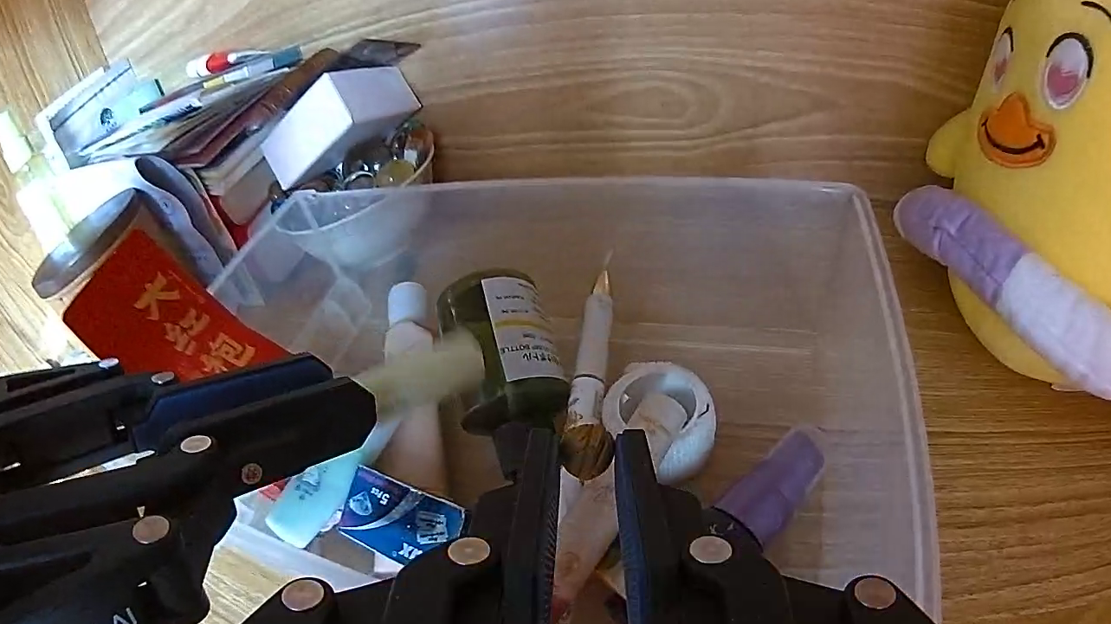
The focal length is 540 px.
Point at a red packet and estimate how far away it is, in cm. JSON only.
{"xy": [139, 310], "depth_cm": 15.7}
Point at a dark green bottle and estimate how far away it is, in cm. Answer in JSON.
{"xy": [525, 384], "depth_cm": 17.3}
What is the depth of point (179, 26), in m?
0.290
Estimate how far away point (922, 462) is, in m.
0.096
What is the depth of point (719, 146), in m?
0.284
